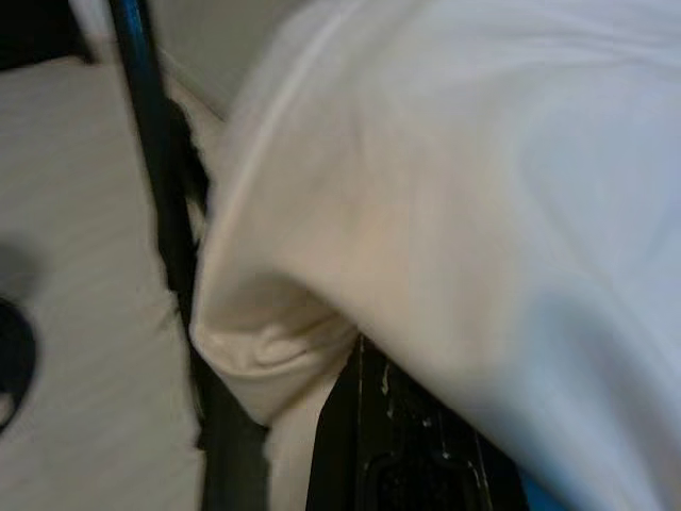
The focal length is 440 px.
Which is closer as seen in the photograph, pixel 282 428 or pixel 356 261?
pixel 356 261

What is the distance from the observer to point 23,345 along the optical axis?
738 mm

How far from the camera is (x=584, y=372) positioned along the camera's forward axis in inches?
2.56

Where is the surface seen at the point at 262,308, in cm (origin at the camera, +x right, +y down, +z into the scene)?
(-2.0, 1.3, 10.4)

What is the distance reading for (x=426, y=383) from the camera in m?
0.068

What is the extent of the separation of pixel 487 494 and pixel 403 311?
0.028 m

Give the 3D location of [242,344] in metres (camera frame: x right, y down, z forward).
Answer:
(-0.026, 0.023, 0.111)

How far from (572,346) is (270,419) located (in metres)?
0.078

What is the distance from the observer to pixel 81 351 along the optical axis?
0.742 meters

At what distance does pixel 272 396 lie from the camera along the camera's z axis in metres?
0.109

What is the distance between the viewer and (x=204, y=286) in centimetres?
11.4

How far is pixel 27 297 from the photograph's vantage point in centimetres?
78.0

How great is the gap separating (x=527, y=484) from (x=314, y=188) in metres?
0.065

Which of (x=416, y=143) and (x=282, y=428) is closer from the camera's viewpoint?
(x=416, y=143)

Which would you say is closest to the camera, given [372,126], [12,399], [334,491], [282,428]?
[334,491]

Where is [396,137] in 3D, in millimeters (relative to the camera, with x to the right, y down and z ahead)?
(10, -22, 83)

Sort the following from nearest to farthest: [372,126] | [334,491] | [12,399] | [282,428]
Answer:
[334,491], [372,126], [282,428], [12,399]

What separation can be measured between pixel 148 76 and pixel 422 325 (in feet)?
0.725

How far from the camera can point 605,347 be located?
0.214ft

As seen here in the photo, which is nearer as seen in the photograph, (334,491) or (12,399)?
(334,491)

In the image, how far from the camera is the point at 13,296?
78.0 centimetres

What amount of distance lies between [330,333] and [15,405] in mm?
811
